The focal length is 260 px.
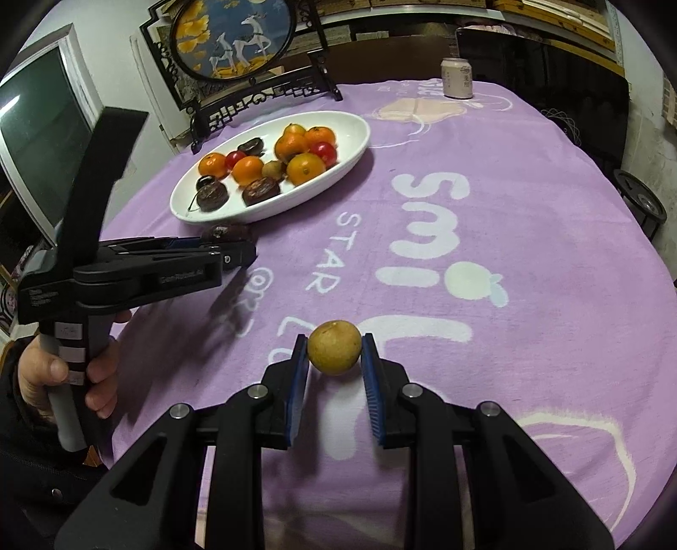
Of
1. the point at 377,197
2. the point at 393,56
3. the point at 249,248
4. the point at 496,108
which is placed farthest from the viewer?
the point at 393,56

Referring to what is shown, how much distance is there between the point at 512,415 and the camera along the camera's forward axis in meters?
0.091

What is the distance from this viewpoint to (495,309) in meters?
0.128

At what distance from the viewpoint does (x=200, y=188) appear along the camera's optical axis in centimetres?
26.3

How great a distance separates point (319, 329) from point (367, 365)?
2.7 centimetres

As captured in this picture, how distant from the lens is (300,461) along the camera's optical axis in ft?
0.338

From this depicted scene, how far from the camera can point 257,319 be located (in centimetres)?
16.8

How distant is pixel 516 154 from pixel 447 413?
0.965 ft

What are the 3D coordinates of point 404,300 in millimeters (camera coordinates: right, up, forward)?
(41, -14, 151)

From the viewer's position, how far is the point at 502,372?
4.18 inches

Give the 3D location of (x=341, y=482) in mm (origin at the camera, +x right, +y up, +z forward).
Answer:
(3, -95, 93)

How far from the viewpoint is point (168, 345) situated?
168mm

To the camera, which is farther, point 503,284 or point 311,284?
point 311,284

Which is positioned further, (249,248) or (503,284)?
(249,248)

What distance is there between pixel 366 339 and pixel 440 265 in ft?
0.265

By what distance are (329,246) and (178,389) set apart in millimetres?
154

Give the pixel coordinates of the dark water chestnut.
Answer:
(224,232)

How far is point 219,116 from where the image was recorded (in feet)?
1.750
